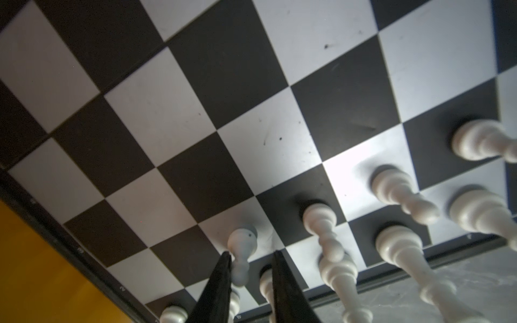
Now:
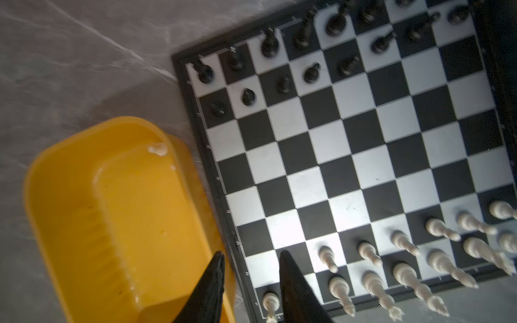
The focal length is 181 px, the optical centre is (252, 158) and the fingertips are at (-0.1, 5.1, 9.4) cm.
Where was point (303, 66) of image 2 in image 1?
out of view
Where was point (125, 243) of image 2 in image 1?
out of view
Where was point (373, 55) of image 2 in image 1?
out of view
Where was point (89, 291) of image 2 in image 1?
out of view
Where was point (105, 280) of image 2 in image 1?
out of view
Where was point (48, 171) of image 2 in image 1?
out of view
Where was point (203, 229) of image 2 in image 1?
out of view
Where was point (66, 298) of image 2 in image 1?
out of view
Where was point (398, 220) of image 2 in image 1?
[386, 142]
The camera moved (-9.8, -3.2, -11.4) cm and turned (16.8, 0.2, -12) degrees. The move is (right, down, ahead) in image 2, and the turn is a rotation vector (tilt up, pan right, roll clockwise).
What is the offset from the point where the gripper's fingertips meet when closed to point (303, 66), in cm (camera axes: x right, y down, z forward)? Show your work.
Same point in image 1: out of view, so can't triangulate
Depth ≈ 19.2 cm
Right of the camera ≈ 5.4 cm
Down from the camera ≈ -9.1 cm
Offset = (right, down, depth) - fingertips = (5.4, -9.1, 19.2) - (-0.1, 5.1, 9.4) = (5.5, -14.2, 9.8) cm
Would the fingertips close on that exact spot? no
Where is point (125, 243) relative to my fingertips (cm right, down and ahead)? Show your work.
Same point in image 1: out of view, so can't triangulate
Depth ≈ 23.8 cm
Right of the camera ≈ -16.7 cm
Down from the camera ≈ 10.5 cm
Offset = (right, down, depth) - fingertips = (-16.7, 10.5, 23.8) - (-0.1, 5.1, 9.4) = (-16.6, 5.4, 14.4) cm
Would the fingertips close on that exact spot? no
